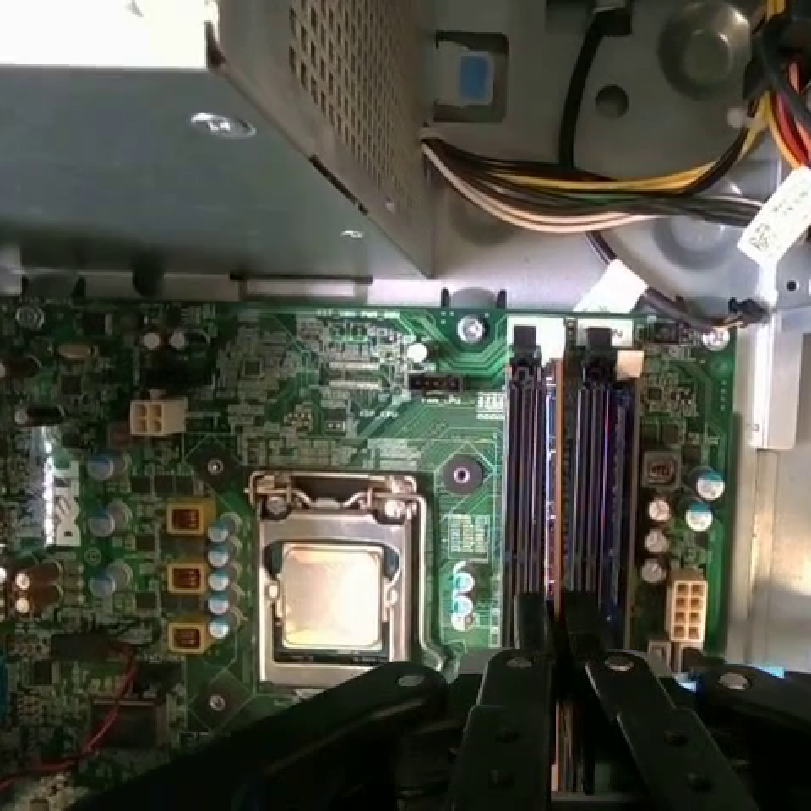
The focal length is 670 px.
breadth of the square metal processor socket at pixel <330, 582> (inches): 1.2
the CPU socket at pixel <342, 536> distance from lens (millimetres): 200
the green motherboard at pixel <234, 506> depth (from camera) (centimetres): 20.2
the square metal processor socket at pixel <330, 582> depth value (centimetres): 20.1
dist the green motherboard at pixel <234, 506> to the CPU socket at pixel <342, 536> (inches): 1.4
